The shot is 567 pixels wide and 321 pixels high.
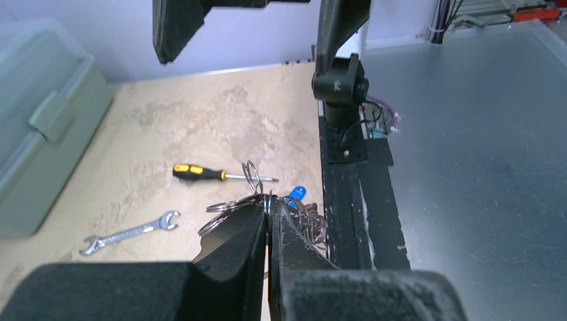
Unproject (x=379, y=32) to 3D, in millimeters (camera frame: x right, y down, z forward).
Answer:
(230, -328, 718)

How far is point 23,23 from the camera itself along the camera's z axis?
1.961 feet

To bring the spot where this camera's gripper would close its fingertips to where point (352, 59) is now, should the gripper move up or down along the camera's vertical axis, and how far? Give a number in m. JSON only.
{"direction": "up", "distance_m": 0.183}

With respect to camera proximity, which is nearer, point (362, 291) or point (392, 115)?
point (362, 291)

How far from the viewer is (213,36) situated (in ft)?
2.422

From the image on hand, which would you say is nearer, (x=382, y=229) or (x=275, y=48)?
(x=382, y=229)

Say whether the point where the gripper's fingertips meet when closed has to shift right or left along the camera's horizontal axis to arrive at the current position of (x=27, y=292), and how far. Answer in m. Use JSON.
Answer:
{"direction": "left", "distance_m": 0.020}

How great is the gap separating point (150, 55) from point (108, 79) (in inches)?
6.96

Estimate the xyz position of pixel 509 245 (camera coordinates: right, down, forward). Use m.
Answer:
(0.302, 0.113, 0.388)

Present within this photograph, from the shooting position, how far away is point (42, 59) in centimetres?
56.0

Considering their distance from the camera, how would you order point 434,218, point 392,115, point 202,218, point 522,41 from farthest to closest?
point 522,41 → point 392,115 → point 202,218 → point 434,218

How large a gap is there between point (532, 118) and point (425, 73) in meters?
0.215

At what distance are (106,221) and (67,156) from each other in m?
0.184

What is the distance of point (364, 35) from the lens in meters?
0.482

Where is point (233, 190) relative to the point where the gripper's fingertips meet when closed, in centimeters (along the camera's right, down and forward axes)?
(-9.0, 2.6, 36.9)

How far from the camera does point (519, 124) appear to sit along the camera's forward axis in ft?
1.677

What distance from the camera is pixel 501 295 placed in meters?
0.354

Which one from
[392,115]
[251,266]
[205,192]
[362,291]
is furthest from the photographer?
[392,115]

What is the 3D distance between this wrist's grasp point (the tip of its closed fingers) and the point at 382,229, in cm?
32.6

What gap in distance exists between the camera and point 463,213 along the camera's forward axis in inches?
16.71

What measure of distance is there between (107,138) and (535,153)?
2.772ft

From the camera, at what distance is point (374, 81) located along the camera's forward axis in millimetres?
639

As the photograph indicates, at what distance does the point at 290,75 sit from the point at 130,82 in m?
0.502

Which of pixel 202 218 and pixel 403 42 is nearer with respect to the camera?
pixel 202 218

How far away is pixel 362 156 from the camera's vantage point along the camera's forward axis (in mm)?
512

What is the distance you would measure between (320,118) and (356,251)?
288 mm

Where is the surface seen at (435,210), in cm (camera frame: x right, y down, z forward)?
(22.4, 7.3, 43.4)
